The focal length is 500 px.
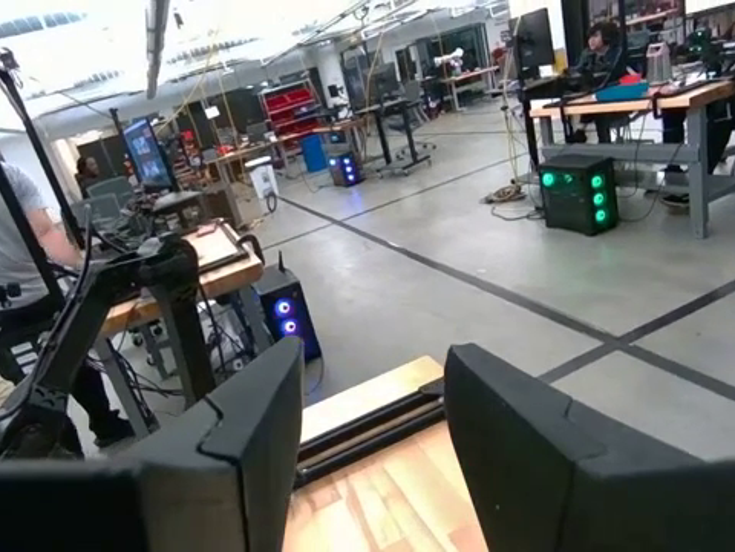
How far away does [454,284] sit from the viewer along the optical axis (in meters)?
3.29

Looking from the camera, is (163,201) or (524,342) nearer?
(524,342)

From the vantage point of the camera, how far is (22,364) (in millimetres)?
1762

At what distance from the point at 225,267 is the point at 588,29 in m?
2.99

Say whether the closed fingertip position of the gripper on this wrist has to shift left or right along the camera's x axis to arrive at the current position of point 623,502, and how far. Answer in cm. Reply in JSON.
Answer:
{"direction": "right", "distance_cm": 2.3}

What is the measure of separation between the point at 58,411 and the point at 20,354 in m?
1.58

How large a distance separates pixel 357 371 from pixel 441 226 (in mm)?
2125

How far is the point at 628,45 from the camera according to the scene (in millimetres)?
3323

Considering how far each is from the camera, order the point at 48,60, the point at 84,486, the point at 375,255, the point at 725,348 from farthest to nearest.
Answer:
the point at 48,60, the point at 375,255, the point at 725,348, the point at 84,486

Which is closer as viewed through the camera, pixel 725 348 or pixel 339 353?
pixel 725 348

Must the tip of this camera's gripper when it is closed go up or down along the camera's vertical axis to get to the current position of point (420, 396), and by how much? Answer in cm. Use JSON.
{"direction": "down", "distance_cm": 18.6}

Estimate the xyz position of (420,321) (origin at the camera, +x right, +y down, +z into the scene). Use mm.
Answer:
(302, 262, 2937)

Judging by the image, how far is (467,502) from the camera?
2.157 feet

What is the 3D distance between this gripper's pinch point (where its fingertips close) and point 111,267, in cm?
55.9

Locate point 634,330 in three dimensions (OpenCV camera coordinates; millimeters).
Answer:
(1219, 248, 2363)

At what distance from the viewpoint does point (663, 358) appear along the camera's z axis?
84.56 inches

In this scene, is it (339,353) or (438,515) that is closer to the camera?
(438,515)

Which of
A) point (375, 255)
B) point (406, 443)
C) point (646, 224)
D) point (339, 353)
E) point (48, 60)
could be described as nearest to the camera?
point (406, 443)

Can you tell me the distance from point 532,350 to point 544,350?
0.177ft

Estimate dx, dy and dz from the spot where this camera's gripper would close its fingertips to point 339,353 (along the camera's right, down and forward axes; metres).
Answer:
(-0.167, 0.417, 2.697)

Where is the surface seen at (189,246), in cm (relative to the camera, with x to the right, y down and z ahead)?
(-22.8, -3.8, 61.9)

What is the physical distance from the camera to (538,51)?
3588 millimetres

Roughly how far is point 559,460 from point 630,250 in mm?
3443

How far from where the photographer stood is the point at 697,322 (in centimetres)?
231.4

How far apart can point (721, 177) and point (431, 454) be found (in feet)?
10.48

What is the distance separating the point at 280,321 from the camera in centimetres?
268.0

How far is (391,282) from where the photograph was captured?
355.6 centimetres
